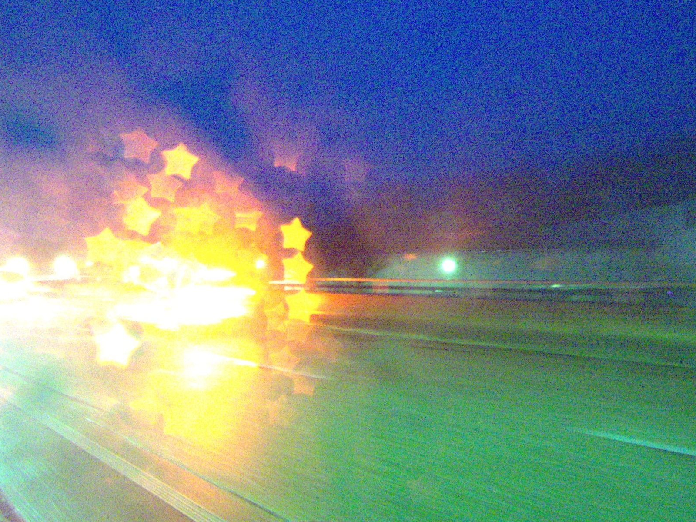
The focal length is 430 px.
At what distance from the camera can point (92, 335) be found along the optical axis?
9.56 m

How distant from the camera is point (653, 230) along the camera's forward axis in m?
63.3

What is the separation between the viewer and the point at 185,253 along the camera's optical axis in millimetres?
63899

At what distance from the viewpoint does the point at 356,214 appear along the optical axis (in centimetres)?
4323

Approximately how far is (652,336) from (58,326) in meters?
13.1

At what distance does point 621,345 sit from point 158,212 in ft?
59.9

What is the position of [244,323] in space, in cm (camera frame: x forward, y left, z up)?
(909, 220, -130)

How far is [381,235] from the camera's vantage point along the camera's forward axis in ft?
135

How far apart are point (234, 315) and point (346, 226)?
3217 cm

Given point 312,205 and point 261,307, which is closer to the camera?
point 261,307

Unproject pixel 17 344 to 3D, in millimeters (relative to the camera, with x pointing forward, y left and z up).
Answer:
(8446, 6765, -1661)

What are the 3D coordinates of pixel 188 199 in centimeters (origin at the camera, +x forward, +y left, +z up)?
(1930, 726, 275)

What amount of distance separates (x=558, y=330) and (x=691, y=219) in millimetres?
60821

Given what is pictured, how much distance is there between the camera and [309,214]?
2722cm

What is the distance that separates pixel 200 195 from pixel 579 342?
17124 mm

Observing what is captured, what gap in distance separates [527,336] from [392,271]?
58099 mm

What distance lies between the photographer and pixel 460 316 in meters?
8.28

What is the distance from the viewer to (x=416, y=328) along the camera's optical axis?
8.67 m

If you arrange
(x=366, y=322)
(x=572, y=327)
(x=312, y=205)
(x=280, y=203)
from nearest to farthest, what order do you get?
(x=572, y=327) → (x=366, y=322) → (x=280, y=203) → (x=312, y=205)

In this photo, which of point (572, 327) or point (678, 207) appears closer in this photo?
point (572, 327)

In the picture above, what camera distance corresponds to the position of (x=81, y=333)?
32.2 feet

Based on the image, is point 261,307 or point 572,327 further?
point 261,307

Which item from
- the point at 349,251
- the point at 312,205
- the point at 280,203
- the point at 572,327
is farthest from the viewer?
the point at 349,251
